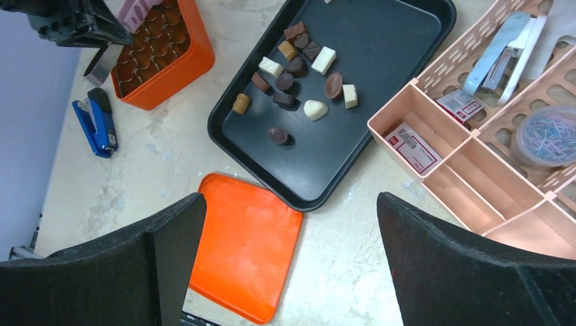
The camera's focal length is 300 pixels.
Q1. When adding a border on one side to centre the black tray at column 384, row 34, which side gets the border, right or left?
A1. Right.

Q2. To move the black tray at column 384, row 34 away from the middle of the image, do I slide it right or left?
A2. Right.

